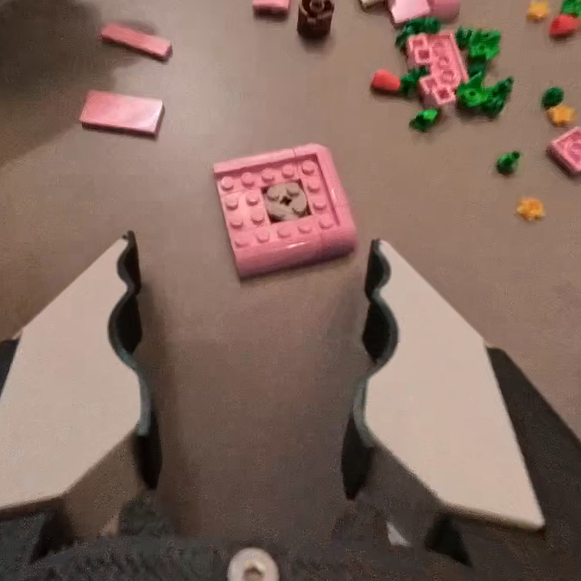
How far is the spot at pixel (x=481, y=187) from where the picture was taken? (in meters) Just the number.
0.182
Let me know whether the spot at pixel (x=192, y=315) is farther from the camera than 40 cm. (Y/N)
N
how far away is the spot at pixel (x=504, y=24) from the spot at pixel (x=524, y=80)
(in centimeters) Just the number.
3.3
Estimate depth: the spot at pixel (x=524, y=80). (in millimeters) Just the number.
200
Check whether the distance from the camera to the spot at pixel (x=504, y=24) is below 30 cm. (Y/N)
Y
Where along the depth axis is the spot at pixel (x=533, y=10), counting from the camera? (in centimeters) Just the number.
20.9
